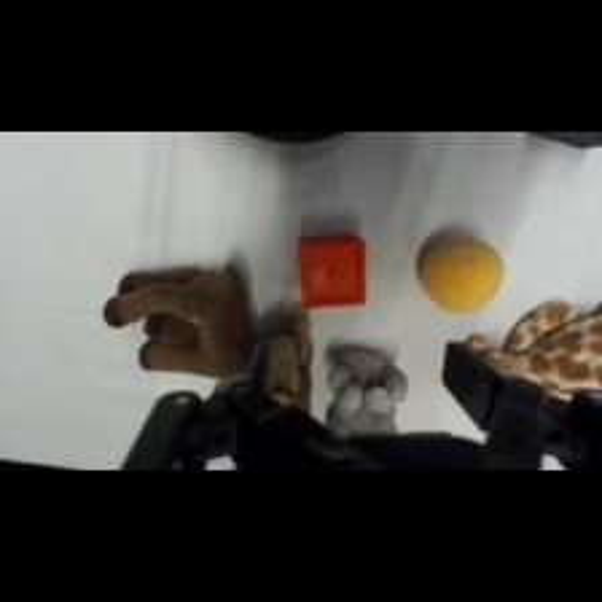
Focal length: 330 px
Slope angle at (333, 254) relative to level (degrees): 1 deg
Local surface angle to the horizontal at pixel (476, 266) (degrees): 19 deg
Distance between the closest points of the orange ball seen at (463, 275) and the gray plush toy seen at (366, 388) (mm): 72 mm
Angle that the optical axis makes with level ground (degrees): 72 deg
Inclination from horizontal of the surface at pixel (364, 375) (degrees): 43 deg
